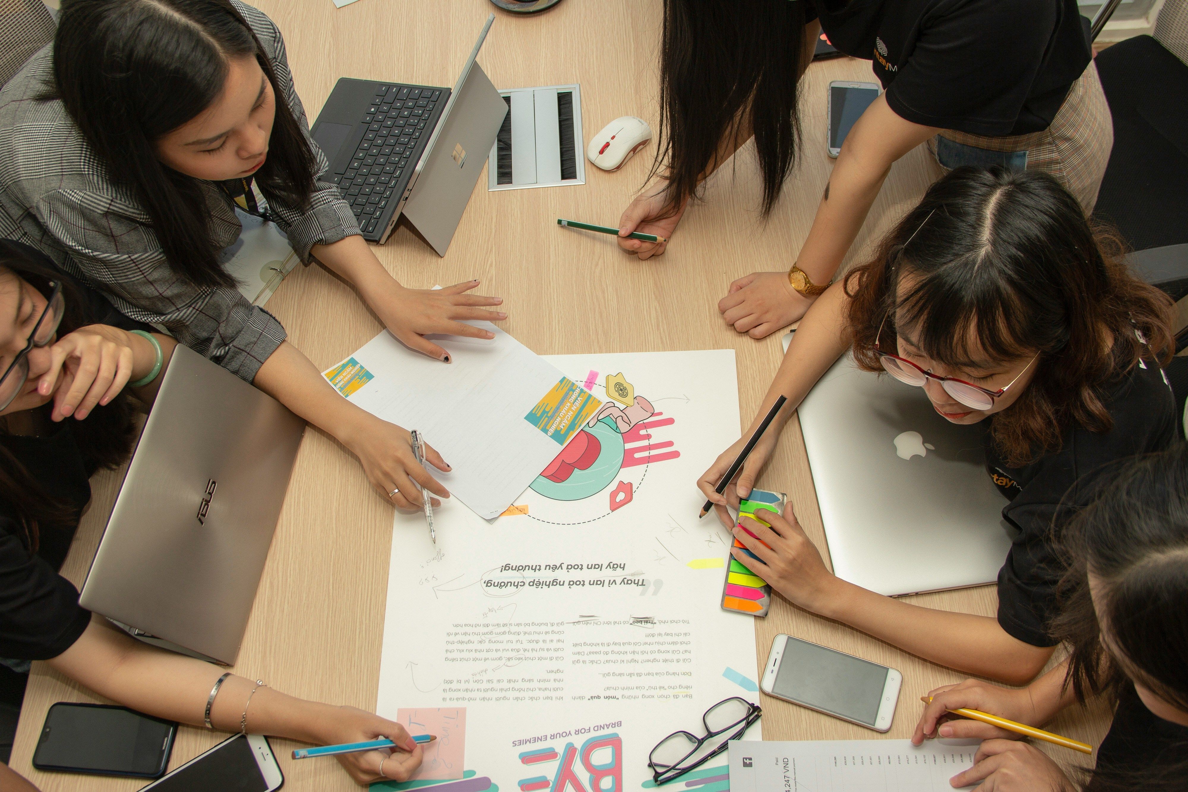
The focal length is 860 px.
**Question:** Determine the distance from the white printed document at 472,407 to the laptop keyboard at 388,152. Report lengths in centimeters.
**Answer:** Best guess: 38.3 cm.

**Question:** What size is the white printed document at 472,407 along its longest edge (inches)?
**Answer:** I'd say 10.9 in.

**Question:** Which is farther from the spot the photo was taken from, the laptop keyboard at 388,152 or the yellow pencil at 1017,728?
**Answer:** Farther: the laptop keyboard

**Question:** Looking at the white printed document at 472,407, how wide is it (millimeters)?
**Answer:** 186 mm

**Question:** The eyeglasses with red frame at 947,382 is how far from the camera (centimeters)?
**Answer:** 79.8 cm or so.

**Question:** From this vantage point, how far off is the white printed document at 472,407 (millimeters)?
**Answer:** 964 mm or so.

